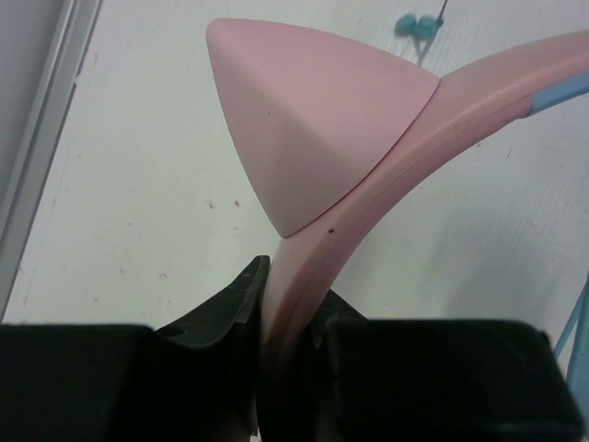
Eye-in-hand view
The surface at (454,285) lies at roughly 33 centimeters from the camera.
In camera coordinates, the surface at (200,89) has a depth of 35 centimeters.
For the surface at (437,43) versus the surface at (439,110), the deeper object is the surface at (437,43).
